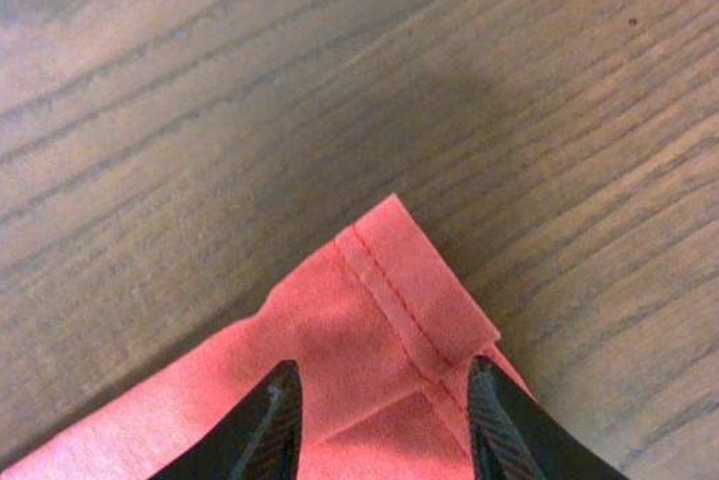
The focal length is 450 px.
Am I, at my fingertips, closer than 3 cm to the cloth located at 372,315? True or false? True.
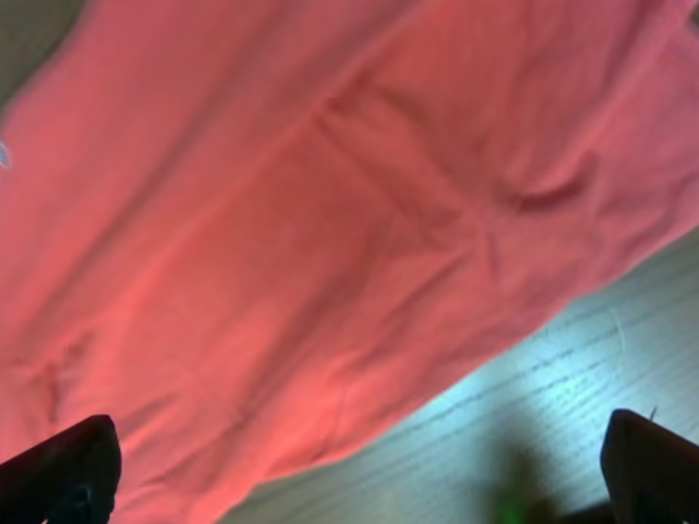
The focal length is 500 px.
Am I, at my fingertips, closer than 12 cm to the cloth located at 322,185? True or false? False.
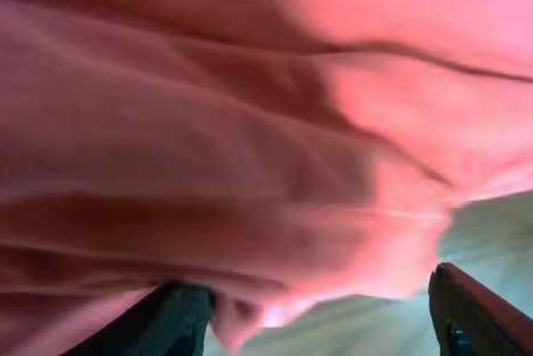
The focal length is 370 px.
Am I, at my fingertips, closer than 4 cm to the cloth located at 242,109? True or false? False.
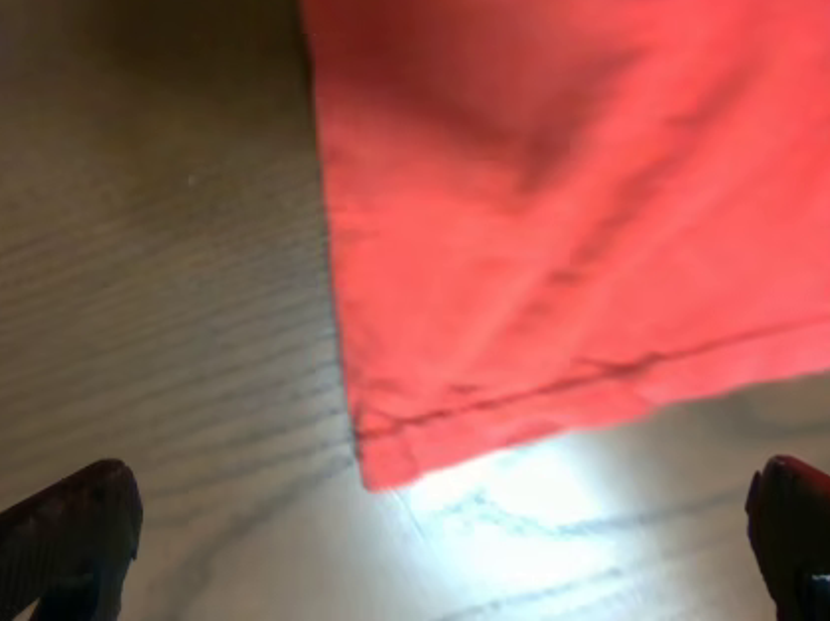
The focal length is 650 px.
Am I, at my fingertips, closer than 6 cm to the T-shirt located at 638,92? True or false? False.
